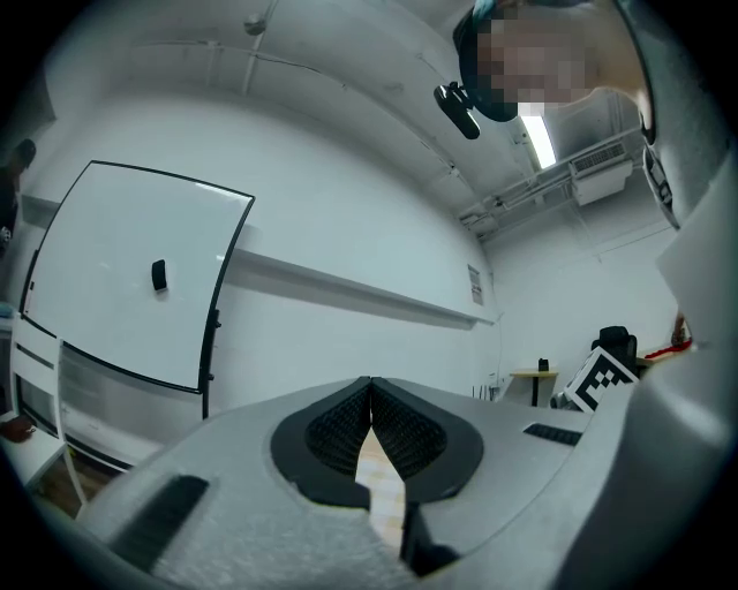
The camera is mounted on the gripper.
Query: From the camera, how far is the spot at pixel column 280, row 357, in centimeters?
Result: 83.1 centimeters
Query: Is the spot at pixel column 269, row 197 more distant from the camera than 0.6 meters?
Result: yep
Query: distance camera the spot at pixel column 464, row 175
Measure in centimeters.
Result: 180.5 centimeters
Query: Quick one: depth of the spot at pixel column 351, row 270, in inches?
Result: 40.7 inches
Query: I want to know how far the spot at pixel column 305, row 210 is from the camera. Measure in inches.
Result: 37.1 inches
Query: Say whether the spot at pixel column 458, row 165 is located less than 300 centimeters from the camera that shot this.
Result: yep
